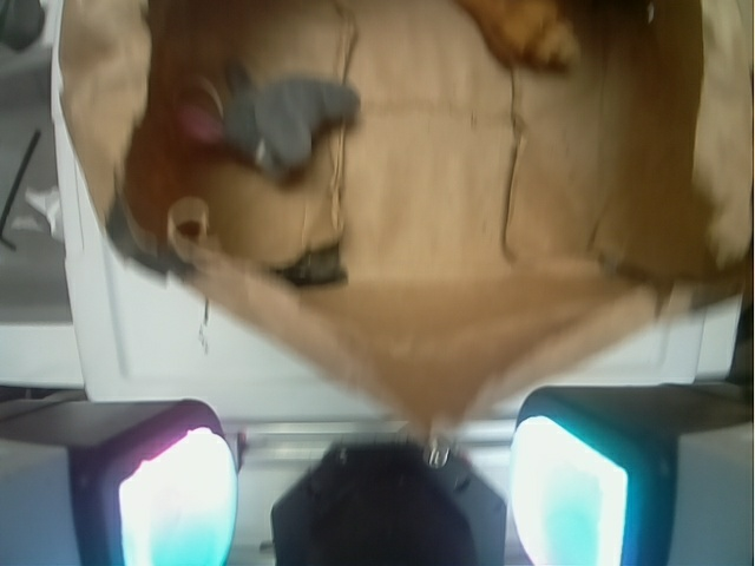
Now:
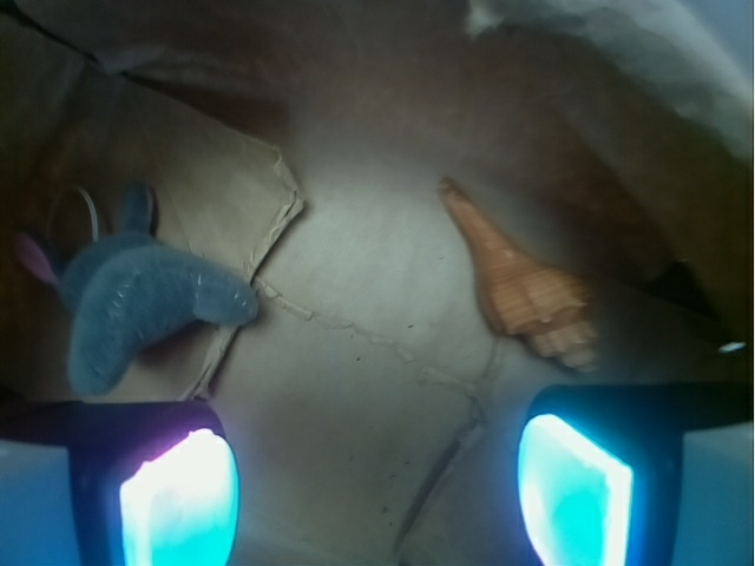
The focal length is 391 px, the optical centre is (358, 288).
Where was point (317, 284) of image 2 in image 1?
[384, 82]
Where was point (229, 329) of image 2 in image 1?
[339, 135]
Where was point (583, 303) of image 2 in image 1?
[558, 18]
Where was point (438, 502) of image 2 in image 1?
[516, 195]
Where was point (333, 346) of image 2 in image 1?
[410, 118]
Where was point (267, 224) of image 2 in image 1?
[333, 54]
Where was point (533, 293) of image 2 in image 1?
[527, 22]
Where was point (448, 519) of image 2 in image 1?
[527, 203]
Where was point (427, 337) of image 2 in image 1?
[469, 91]
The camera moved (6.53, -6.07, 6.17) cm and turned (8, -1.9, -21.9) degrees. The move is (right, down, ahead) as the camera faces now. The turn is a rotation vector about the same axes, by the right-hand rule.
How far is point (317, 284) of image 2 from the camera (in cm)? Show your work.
Same point in image 1: (384, 82)
Lens distortion: small
Without the rotation = (384, 82) rotated by (-8, 1.9, 21.9) degrees = (456, 170)
Disparity in x = 456 - 317 = 139 px
Pixels from centre = 456 - 358 = 98 px
Depth = (focal length * move right - pixels from centre * move ahead) / disparity = (391 * 6.53 - 98 * 6.17) / 139 = (2553.23 - 604.66) / 139 = 1948.57 / 139 = 14.0 cm
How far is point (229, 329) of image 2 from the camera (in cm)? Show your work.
Same point in image 1: (339, 135)
Lens distortion: small
Without the rotation = (339, 135) rotated by (-8, 1.9, 21.9) degrees = (398, 200)
Disparity in x = 398 - 229 = 169 px
Pixels from centre = 398 - 358 = 40 px
Depth = (focal length * move right - pixels from centre * move ahead) / disparity = (391 * 6.53 - 40 * 6.17) / 169 = (2553.23 - 246.8) / 169 = 2306.43 / 169 = 13.6 cm
